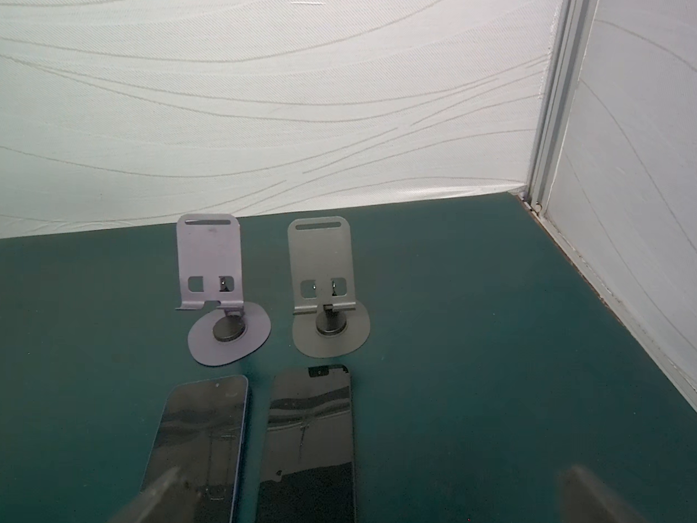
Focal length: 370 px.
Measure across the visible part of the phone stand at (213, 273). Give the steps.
True size ~ 13.7 cm
Edge pixels: (198, 214), (236, 360)
Size in the image = sqrt((236 - 198)**2 + (360 - 214)**2) = 151 px
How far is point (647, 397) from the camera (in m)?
0.33
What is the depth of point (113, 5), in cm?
43.5
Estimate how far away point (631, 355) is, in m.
0.36
